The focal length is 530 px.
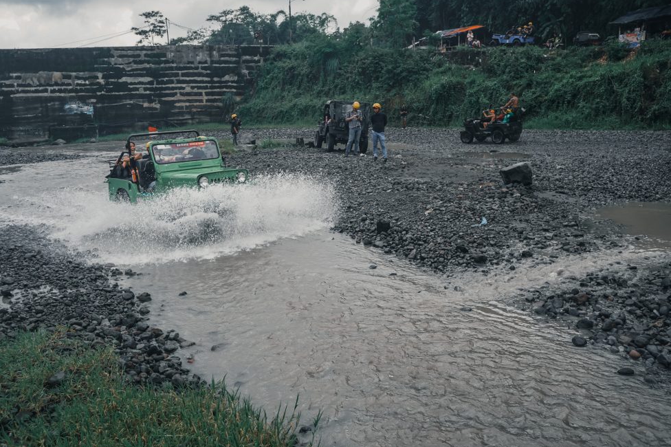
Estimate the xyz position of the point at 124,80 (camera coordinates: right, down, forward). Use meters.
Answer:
(-15.10, -10.27, 37.56)

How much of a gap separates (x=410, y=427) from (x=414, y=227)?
5.46m

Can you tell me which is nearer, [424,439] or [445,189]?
[424,439]

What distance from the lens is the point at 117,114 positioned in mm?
37351

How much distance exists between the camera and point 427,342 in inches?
211

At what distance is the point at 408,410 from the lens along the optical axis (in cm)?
425

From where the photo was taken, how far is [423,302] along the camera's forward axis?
20.9 ft

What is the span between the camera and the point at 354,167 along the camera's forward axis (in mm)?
15592

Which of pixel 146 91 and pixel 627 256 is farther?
pixel 146 91

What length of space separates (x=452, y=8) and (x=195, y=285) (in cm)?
4363

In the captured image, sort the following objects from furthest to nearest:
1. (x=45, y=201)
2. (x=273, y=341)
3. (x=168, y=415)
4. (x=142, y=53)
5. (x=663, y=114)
(x=142, y=53)
(x=663, y=114)
(x=45, y=201)
(x=273, y=341)
(x=168, y=415)

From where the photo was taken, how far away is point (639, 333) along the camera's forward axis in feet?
17.2

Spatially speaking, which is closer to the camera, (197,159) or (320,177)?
(197,159)

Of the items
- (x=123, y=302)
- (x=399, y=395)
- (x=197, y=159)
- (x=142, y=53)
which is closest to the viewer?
(x=399, y=395)

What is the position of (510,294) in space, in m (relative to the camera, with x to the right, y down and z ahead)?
(2.13, 0.87, 6.43)

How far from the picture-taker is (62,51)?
119ft

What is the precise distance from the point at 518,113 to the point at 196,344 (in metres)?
17.8

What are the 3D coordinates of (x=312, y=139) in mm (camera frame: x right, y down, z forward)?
(-1047, -3795, 23895)

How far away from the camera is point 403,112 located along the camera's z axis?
3033cm

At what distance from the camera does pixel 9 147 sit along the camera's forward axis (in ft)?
104

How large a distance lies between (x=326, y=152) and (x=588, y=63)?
15.8 m

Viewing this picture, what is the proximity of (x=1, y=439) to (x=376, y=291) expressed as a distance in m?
4.31

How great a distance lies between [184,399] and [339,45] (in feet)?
126
